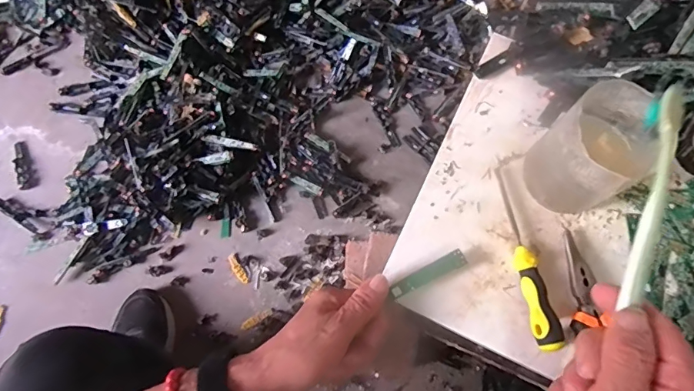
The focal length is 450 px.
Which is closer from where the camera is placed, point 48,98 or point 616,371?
point 616,371

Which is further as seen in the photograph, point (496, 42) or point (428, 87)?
point (428, 87)

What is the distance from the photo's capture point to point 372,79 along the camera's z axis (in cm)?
91.2

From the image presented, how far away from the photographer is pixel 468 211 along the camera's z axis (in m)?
0.407

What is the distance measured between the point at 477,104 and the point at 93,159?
71.5 centimetres

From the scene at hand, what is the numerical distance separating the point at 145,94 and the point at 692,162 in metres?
0.848

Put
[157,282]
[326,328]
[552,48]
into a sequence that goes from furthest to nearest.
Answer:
[157,282], [552,48], [326,328]

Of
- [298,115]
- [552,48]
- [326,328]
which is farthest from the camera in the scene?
[298,115]

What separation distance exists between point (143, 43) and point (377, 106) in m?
0.466

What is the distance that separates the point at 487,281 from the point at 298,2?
72.6 cm

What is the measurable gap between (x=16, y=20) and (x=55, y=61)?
4.34 inches

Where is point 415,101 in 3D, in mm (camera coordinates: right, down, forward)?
(139, -189, 917)

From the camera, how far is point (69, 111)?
88.5cm

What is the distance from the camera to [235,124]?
0.868 m

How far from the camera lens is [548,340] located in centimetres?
35.8

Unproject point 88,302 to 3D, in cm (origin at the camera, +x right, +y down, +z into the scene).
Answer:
(-44.6, 18.5, 78.3)

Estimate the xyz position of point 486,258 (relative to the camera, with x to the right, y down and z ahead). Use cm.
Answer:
(12.2, 5.5, 39.6)

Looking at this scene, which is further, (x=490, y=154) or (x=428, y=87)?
(x=428, y=87)

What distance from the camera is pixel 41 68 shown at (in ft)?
3.001

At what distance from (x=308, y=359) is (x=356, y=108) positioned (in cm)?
66.2

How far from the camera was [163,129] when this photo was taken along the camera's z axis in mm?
814

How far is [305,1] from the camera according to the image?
914mm

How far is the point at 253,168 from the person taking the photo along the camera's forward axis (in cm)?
84.3
